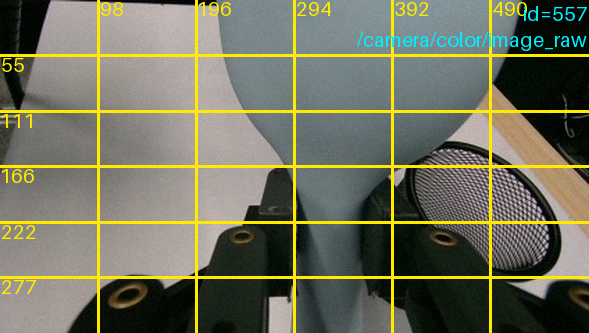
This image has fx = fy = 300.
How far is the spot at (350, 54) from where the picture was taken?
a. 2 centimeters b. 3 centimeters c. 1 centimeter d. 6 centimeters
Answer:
d
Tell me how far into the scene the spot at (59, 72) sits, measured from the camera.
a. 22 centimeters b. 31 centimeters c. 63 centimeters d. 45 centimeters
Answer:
b
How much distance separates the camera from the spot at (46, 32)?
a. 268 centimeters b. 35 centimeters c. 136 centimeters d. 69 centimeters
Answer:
b
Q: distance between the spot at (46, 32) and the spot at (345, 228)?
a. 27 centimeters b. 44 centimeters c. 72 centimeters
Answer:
b
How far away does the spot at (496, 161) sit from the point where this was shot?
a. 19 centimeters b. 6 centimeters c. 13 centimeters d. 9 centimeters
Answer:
a
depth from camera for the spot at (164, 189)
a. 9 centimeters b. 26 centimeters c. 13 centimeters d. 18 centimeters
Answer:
b
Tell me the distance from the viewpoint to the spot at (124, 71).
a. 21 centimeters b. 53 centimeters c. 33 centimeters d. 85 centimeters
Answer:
c
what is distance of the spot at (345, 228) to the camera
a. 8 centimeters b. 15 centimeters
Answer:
a
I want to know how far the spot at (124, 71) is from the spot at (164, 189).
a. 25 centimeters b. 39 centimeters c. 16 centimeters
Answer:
c
